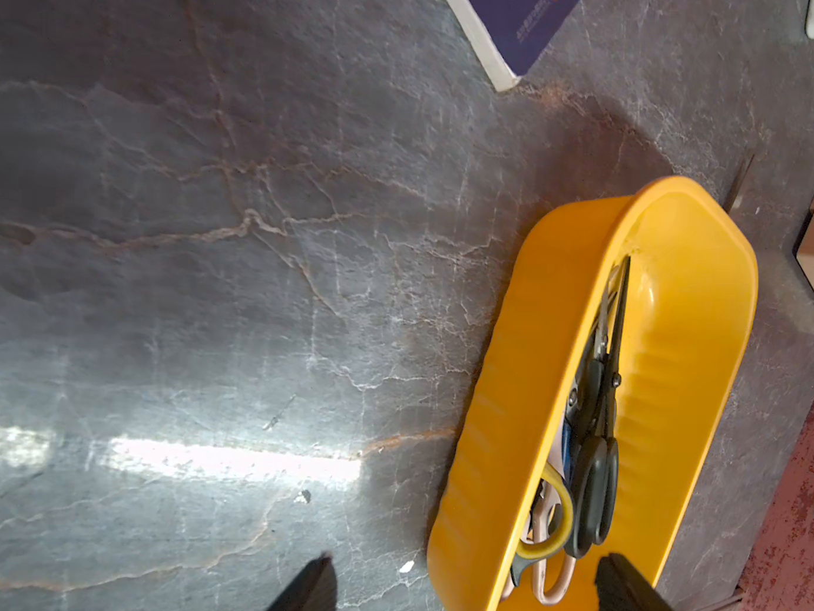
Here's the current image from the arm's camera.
If the photo were rotated 90 degrees clockwise, which would be further right: the dark purple book at (512, 27) or the scissors at (590, 413)? Format: JSON
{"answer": "the dark purple book"}
Adding atmospheric haze in post, where far objects fade toward gray, which of the dark purple book at (512, 27) or the scissors at (590, 413) would fade more toward gray? Format: JSON
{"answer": "the scissors"}
